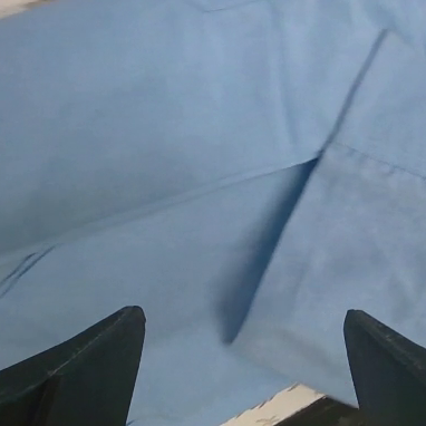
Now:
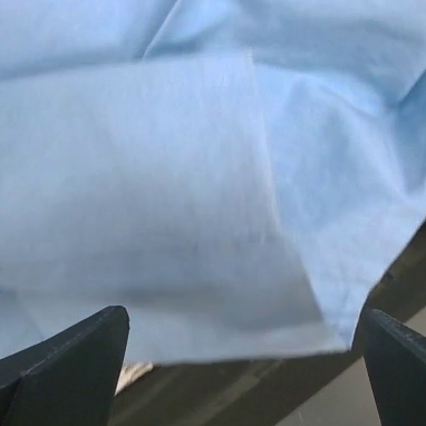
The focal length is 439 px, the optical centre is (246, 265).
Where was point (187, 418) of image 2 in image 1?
out of view
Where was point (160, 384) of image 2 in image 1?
out of view
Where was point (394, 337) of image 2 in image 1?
on the gripper
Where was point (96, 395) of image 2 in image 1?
on the gripper
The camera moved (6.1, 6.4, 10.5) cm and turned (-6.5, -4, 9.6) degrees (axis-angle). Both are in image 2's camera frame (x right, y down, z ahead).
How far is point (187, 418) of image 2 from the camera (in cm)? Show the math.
Match in image 1: out of view, so can't triangulate
Depth by eye ≈ 27.9 cm
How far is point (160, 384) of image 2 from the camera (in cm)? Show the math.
Match in image 1: out of view, so can't triangulate
Depth by eye ≈ 25.4 cm
